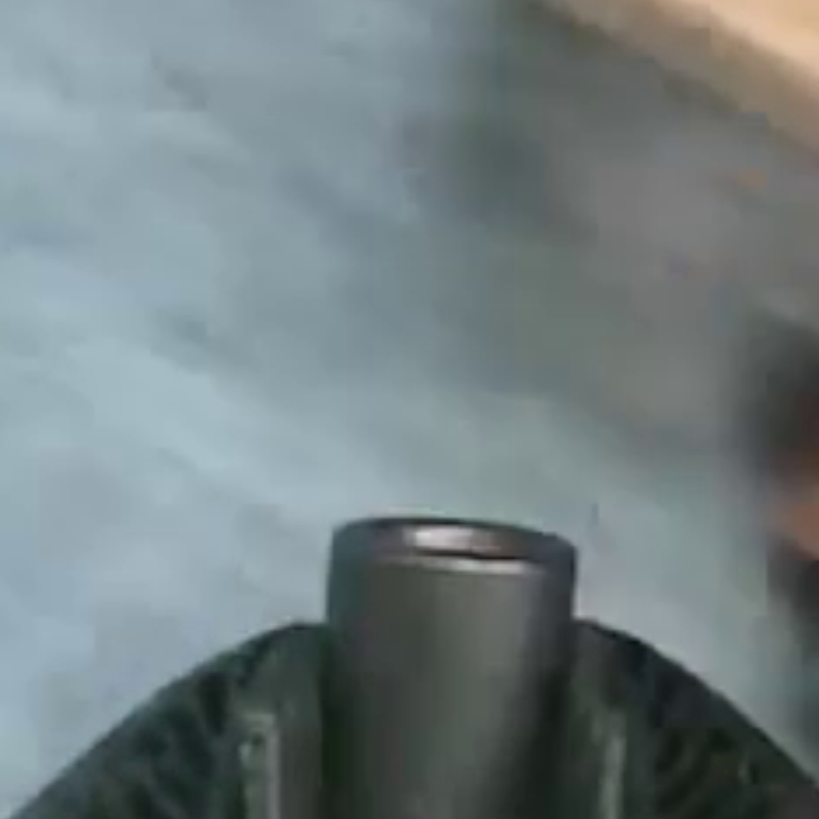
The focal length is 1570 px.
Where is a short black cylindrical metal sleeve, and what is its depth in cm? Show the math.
Position in the image: (446, 610)
Edges: (325, 771), (545, 787)
Apparent size = √((545 - 325)² + (787 - 771)²) = 221 px
Physical size ≈ 1.7 cm
Distance = focal length × physical size / apparent size = 1570 × 1.7 / 221 = 12.1 cm
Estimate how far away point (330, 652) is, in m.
0.120
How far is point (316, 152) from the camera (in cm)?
16.5
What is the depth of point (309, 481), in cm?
17.0
